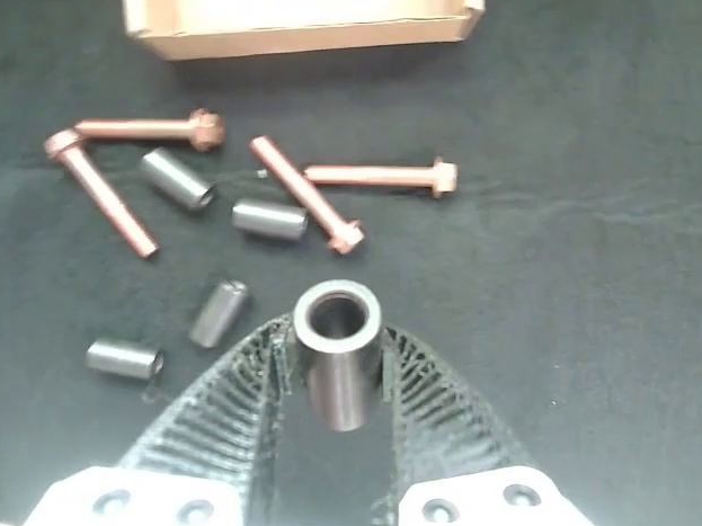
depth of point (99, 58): 11.1 inches
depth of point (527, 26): 10.2 inches
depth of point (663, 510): 11.0 inches
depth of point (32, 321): 11.8 inches
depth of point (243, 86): 10.8 inches
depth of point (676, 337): 10.6 inches
